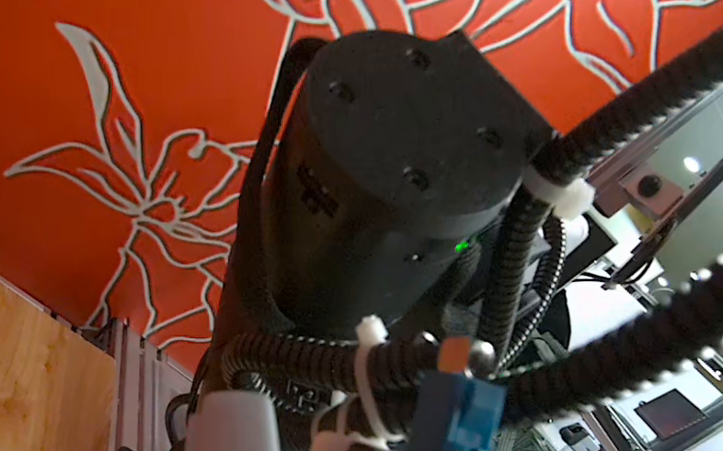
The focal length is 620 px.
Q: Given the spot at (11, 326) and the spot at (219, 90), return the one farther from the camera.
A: The spot at (219, 90)
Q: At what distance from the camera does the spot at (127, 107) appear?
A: Roughly 659 mm
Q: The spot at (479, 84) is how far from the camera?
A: Roughly 187 mm
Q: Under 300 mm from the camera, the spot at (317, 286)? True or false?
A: True
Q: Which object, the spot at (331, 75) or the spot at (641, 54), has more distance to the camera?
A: The spot at (641, 54)
